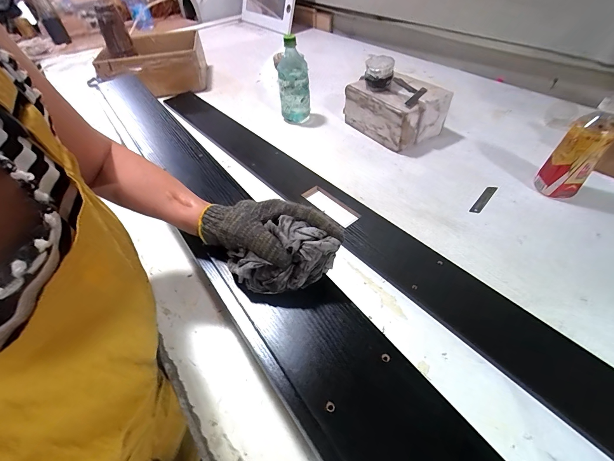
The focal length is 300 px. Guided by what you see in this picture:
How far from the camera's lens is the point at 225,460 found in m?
0.330

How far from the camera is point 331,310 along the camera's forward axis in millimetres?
314

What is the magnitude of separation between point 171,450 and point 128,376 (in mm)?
307

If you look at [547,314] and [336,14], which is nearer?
[547,314]

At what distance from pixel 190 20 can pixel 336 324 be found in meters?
2.153

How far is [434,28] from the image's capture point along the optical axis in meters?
1.027

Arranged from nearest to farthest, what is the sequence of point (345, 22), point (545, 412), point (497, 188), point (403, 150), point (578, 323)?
point (545, 412)
point (578, 323)
point (497, 188)
point (403, 150)
point (345, 22)

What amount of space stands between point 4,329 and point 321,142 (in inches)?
28.69

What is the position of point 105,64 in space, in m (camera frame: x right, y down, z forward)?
(-0.626, -0.516, 0.920)

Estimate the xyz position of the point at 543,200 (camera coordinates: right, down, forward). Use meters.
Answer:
(0.457, -0.057, 0.571)

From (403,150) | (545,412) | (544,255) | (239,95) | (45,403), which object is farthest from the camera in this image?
(239,95)

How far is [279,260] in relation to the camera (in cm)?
30.5

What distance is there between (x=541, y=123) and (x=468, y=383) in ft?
2.313

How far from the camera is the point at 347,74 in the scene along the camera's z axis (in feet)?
3.760

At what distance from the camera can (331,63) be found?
125.5cm

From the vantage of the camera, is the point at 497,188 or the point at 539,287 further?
the point at 497,188

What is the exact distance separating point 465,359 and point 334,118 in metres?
0.690

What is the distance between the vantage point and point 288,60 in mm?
764

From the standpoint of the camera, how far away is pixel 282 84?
783 mm

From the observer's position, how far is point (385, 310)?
44.2 cm

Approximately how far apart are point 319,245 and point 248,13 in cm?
191.0

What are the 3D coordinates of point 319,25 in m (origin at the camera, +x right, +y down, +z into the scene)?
(0.061, -1.013, 1.461)

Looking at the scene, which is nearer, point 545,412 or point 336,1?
point 545,412
